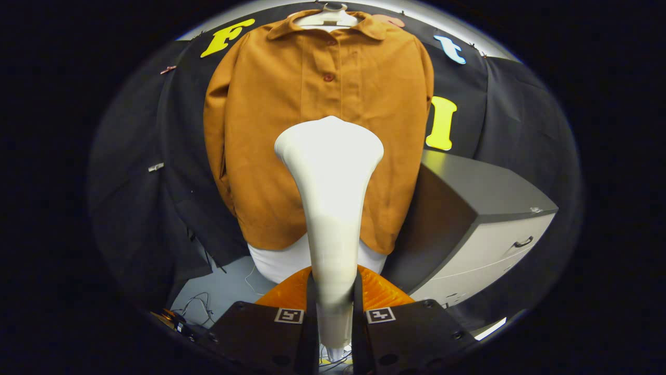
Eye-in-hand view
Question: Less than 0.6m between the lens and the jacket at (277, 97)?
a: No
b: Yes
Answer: b

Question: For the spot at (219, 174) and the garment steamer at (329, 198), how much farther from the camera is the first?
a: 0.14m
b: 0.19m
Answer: b

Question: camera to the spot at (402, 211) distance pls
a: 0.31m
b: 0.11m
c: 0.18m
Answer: a

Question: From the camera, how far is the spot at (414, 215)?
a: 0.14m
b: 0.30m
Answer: b

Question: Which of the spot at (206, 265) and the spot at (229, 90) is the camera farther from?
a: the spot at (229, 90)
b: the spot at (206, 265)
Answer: b

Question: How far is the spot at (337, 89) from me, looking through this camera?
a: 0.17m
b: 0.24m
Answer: b

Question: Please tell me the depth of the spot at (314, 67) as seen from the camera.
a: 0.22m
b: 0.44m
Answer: a

